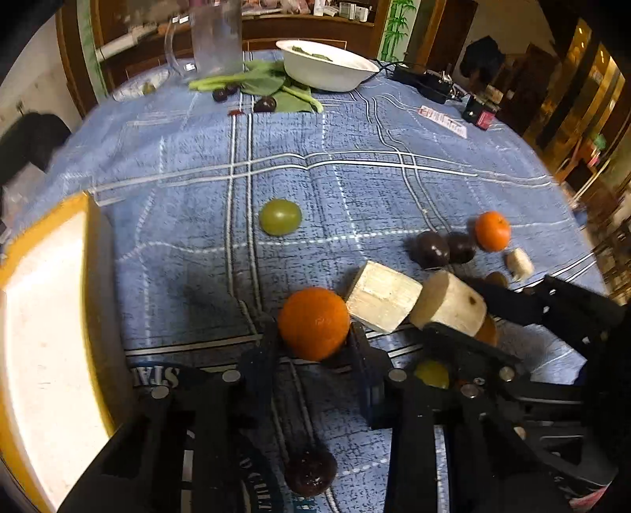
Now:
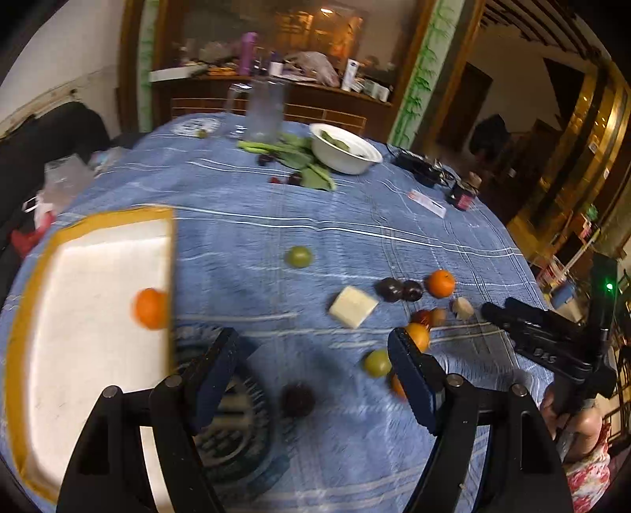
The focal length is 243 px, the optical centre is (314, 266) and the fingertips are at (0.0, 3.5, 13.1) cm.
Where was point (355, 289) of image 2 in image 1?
[380, 265]
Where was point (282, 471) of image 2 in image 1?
out of view
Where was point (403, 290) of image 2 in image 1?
[449, 249]
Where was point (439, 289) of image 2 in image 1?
[493, 240]
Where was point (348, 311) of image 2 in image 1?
[379, 315]
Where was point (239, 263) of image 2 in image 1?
[190, 247]
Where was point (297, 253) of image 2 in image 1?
[277, 211]
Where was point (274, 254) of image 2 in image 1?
[241, 219]
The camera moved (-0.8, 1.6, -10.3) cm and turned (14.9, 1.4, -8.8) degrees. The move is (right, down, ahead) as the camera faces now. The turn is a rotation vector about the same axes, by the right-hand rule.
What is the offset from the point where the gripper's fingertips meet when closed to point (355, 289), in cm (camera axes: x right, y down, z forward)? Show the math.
Same point in image 1: (380, 265)
Lens distortion: small
Without the rotation = (380, 265) rotated by (-14.9, -1.4, 8.8) degrees = (370, 339)
Disparity in y = 339 - 289 = 50 px
Pixels from centre = 339 - 266 = 73 px
Depth = (focal length · move down - pixels from centre · move ahead) / disparity = (243 · 1.6 - 73 · (-10.3)) / 50 = (388.8 - (-751.9)) / 50 = 1140.7 / 50 = 22.8 cm
Right of the camera ≈ 3.9 cm
Down from the camera ≈ 2.3 cm
Offset = (right, down, depth) - fingertips = (3.9, 2.3, 22.8) - (0.0, 3.5, 13.1) = (3.9, -1.2, 9.7) cm
Would the fingertips close on that exact spot? no
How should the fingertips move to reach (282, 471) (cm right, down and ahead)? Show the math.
Same point in image 1: out of view, so can't triangulate
Depth by eye ≈ 12.8 cm
Right of the camera ≈ -2.3 cm
Down from the camera ≈ 14.9 cm
Offset = (right, down, depth) - fingertips = (-2.3, 14.9, 12.8) - (0.0, 3.5, 13.1) = (-2.3, 11.4, -0.3) cm
Would the fingertips close on that exact spot? no
